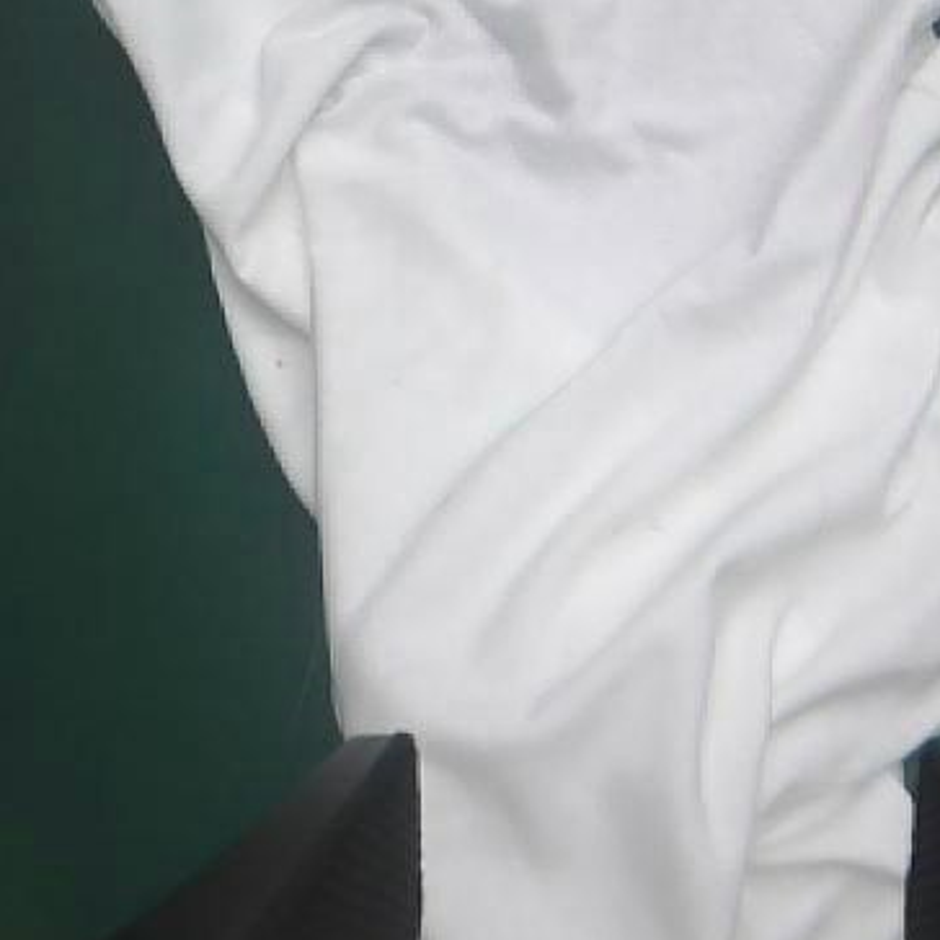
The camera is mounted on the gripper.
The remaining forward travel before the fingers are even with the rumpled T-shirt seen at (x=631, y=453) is twenty-three centimetres.
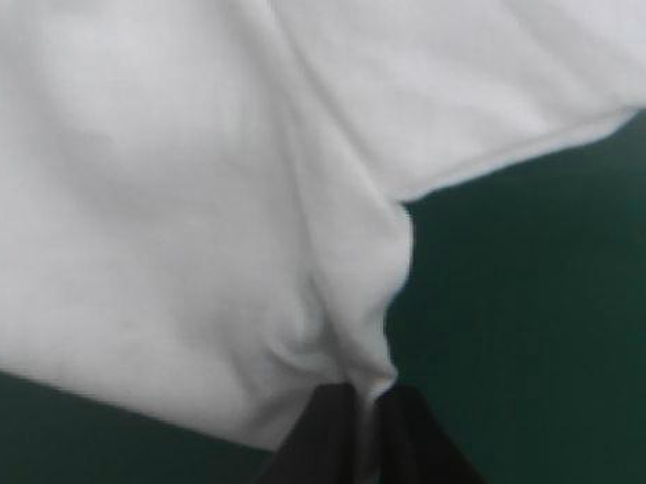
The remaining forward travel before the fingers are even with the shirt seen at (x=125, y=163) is two centimetres.
